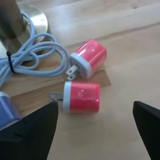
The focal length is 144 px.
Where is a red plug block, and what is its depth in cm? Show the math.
Position in the image: (82, 95)
Endpoints: (75, 81), (75, 112)
Apparent size = 112 - 81 = 31 px
Real size ≈ 3.0 cm
Distance from the camera = focal length * real size / apparent size = 144 * 3.0 / 31 = 13.9 cm
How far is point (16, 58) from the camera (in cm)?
15.5
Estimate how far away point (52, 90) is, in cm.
17.0
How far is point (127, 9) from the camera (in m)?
0.226
